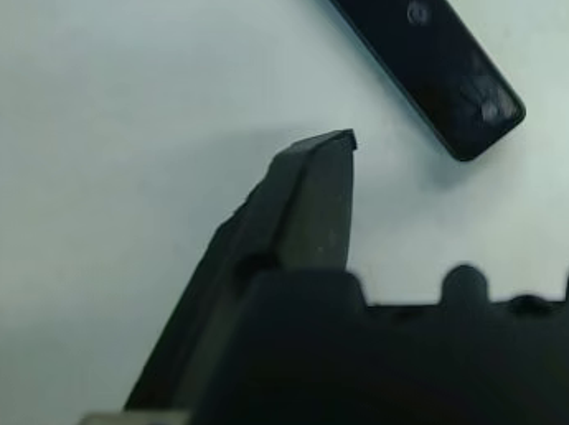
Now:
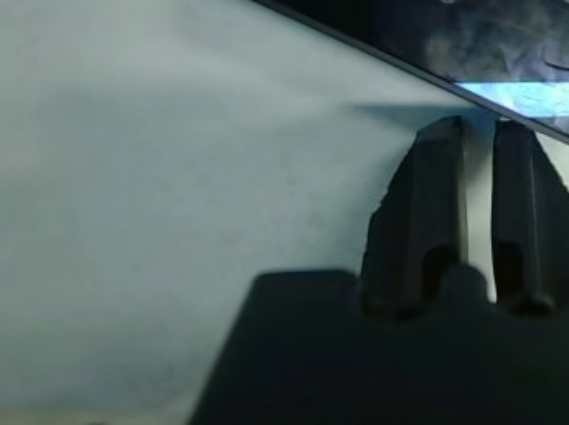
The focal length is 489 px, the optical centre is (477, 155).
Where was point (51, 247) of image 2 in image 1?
[250, 151]
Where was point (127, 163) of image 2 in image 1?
[288, 93]
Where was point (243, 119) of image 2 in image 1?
[350, 56]
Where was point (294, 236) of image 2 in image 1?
[390, 130]
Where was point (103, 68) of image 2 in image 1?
[271, 36]
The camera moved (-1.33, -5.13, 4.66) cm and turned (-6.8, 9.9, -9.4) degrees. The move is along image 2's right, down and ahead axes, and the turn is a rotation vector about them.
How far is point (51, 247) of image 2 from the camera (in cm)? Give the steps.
In image 1: (250, 151)
Lens distortion: small
Corrected for the turn = (250, 151) rotated by (6.8, -9.9, 9.4) degrees = (143, 40)
Parallax in y = 40 - 247 = -207 px
Pixels from centre = 40 - 155 = -115 px
Depth = (focal length * move down - pixels from centre * move ahead) / parallax = (489 * (-5.13) - (-115) * 4.66) / (-207) = (-2508.57 - (-535.9)) / (-207) = -1972.67 / (-207) = 9.5 cm
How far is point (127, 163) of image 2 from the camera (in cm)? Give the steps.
In image 1: (288, 93)
Lens distortion: small
Corrected for the turn = (288, 93) rotated by (6.8, -9.9, 9.4) degrees = (196, -17)
Parallax in y = -17 - 163 = -180 px
Pixels from centre = -17 - 155 = -172 px
Depth = (focal length * move down - pixels from centre * move ahead) / parallax = (489 * (-5.13) - (-172) * 4.66) / (-180) = (-2508.57 - (-801.52)) / (-180) = -1707.05 / (-180) = 9.5 cm
